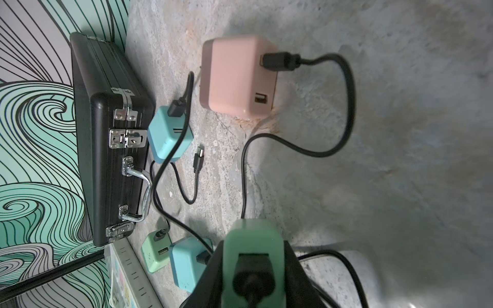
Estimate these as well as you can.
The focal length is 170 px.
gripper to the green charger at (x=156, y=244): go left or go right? Left.
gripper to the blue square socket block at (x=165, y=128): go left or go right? Left.
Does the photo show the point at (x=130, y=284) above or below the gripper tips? Below.
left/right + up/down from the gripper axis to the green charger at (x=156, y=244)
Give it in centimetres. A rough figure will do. Left by 13 cm; down by 12 cm.
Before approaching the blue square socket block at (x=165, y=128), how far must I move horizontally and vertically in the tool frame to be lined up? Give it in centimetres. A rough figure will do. Left by 8 cm; up by 3 cm.
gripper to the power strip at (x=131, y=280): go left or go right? Left.
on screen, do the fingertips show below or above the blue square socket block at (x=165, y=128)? Below.
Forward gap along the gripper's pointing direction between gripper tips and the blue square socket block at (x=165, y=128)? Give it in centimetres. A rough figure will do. 10 cm.
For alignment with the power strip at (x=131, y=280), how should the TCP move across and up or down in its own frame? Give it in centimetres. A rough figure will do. Left by 23 cm; down by 26 cm.
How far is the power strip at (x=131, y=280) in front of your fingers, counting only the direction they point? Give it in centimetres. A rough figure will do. 13 cm.
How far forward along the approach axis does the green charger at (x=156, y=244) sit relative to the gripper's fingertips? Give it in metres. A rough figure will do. 0.09 m.
